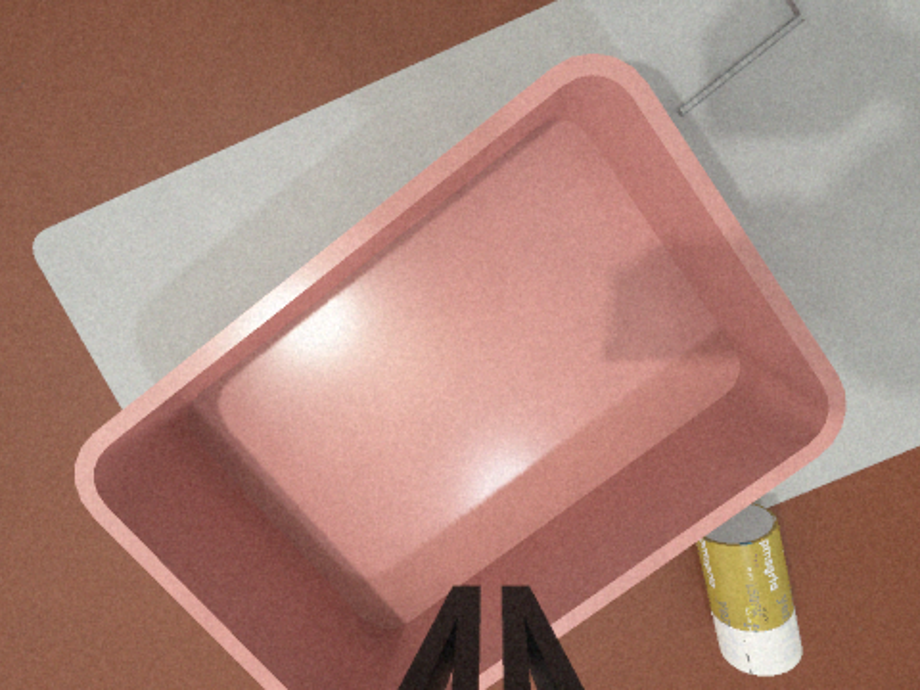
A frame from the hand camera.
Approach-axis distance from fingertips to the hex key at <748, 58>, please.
14.3 centimeters
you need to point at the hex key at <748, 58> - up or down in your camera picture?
up
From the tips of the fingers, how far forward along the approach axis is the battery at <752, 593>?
11.3 centimeters
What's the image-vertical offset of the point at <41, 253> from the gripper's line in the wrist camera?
5.6 centimeters up
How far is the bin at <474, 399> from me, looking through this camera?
23.6 centimeters
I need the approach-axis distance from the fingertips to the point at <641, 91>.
8.1 centimeters
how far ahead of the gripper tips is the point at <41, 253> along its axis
13.4 centimeters
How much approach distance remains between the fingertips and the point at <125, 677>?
13.5 centimeters
